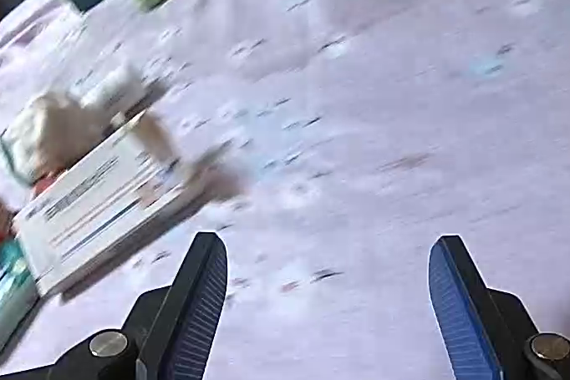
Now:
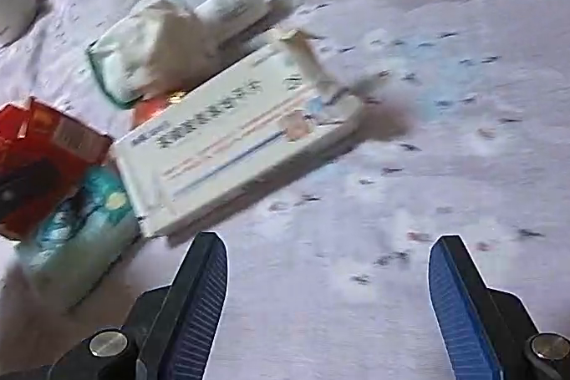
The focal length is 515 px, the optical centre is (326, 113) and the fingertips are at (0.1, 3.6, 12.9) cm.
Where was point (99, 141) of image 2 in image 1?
[6, 217]
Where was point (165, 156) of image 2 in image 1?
[51, 226]
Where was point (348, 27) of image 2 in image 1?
[208, 101]
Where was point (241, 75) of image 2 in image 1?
[103, 155]
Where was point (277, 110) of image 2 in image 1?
[132, 182]
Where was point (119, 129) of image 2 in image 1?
[30, 206]
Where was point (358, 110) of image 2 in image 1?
[196, 177]
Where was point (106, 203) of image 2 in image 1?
[12, 268]
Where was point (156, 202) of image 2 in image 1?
[48, 265]
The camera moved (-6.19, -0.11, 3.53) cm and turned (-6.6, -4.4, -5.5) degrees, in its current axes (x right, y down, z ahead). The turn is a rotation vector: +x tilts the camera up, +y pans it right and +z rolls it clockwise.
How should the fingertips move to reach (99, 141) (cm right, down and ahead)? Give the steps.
Match in image 1: (6, 217)
Lens distortion: too large to triangulate
Depth ≈ 28.7 cm
Right of the camera ≈ -13.6 cm
Down from the camera ≈ 1.7 cm
From the fingertips = (right, down, depth) - fingertips = (-13.6, 1.7, 28.7) - (0.1, 3.6, 12.9) = (-13.7, -1.9, 15.8) cm
Between the fingers? no
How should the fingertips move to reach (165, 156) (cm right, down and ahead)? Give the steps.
Match in image 1: (51, 226)
Lens distortion: too large to triangulate
Depth ≈ 23.7 cm
Right of the camera ≈ -7.7 cm
Down from the camera ≈ 2.1 cm
From the fingertips = (right, down, depth) - fingertips = (-7.7, 2.1, 23.7) - (0.1, 3.6, 12.9) = (-7.8, -1.5, 10.8) cm
Between the fingers? no
